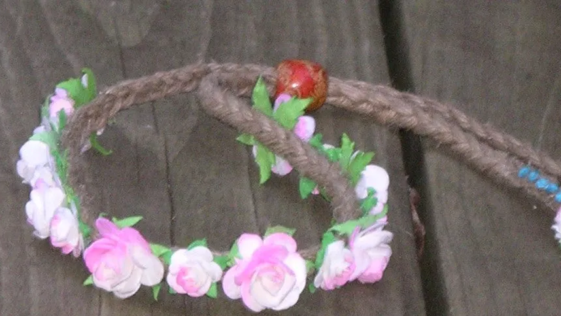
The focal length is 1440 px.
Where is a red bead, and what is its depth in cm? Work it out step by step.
Location: (303, 82)
Opposite edges: (276, 67), (326, 95)
Size in the image = √((326 - 276)² + (95 - 67)²) = 57 px
True size ≈ 2.3 cm
Depth = focal length × true size / size in the image = 1440 × 2.3 / 57 = 58.1 cm
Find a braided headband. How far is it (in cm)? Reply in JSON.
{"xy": [316, 170], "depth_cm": 53.9}
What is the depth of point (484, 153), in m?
0.57
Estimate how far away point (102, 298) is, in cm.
50.4
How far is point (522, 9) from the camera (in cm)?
63.6
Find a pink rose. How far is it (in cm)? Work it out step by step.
Location: (267, 272)
Opposite edges: (227, 296), (298, 254)
Size in the image = √((298 - 227)² + (296 - 254)²) = 82 px
True size ≈ 2.9 cm
Depth = focal length × true size / size in the image = 1440 × 2.9 / 82 = 50.9 cm
